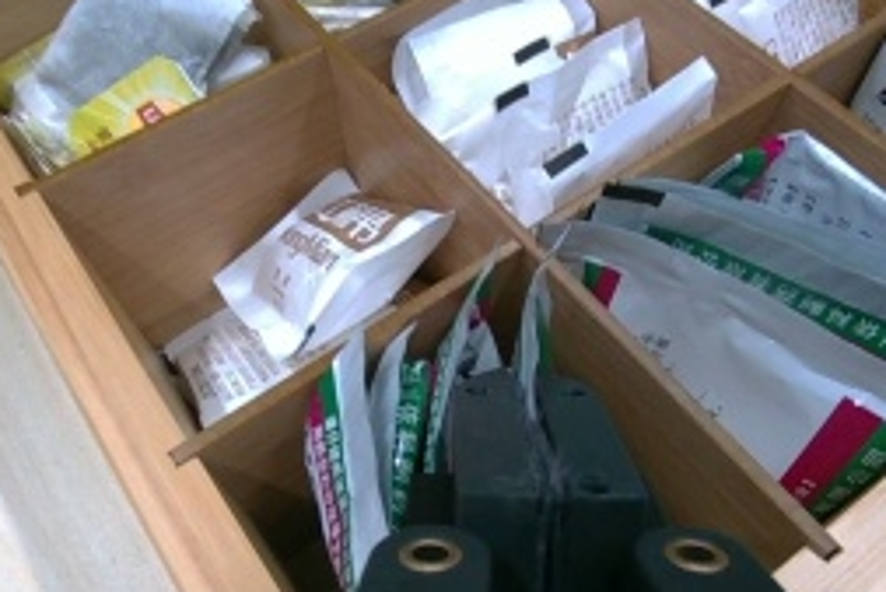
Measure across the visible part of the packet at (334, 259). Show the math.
Physical size ≈ 4.2 cm
Opposite edges: (256, 330), (397, 204)
Apparent size = √((397 − 256)² + (330 − 204)²) = 189 px
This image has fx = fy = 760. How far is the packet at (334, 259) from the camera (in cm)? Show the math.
Depth = focal length × physical size / apparent size = 760 × 4.2 / 189 = 16.9 cm
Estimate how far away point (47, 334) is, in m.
0.132
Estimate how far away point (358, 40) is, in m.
0.170
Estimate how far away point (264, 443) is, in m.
0.132
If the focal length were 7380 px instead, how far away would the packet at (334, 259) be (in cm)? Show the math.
Depth = focal length × physical size / apparent size = 7380 × 4.2 / 189 = 164.0 cm
